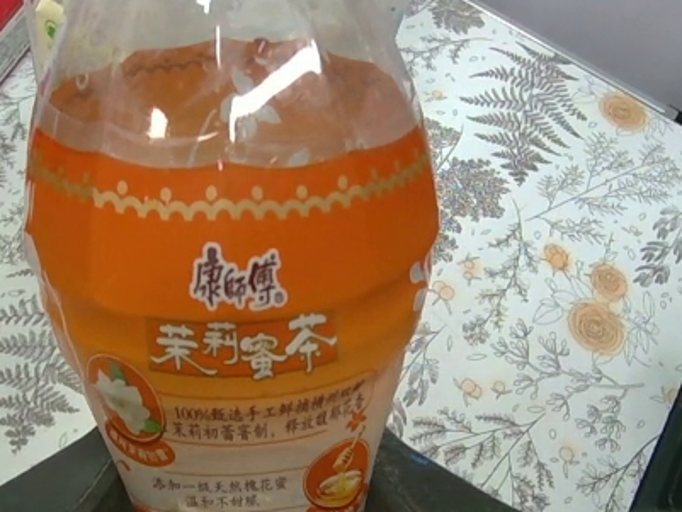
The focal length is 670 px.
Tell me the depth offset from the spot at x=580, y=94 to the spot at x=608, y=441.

Around -172 mm, I think.

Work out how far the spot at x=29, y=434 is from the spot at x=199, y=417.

313 mm

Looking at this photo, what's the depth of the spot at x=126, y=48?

69 mm or so.

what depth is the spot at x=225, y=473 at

Depth: 81 mm.

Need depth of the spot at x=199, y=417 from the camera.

About 75 mm.

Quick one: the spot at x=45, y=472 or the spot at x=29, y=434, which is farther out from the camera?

The spot at x=29, y=434 is further away.

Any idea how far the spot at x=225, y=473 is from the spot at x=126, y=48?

Straight line: 51 mm.

